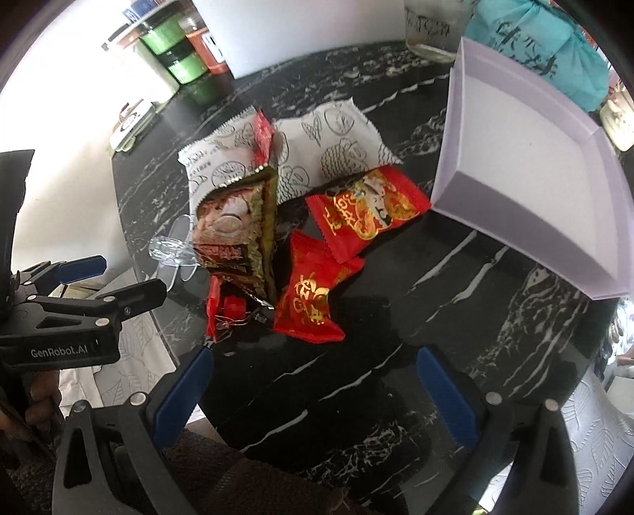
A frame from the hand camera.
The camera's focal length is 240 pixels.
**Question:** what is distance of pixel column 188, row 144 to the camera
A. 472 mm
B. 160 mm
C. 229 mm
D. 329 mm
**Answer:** C

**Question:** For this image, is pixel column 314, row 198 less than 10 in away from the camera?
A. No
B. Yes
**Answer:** B

